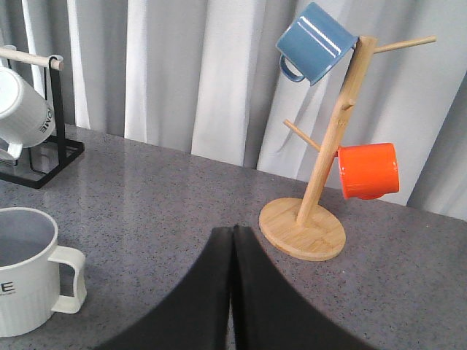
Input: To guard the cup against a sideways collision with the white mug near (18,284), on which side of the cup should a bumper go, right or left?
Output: Left.
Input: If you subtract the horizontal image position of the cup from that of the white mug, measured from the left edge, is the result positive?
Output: No.
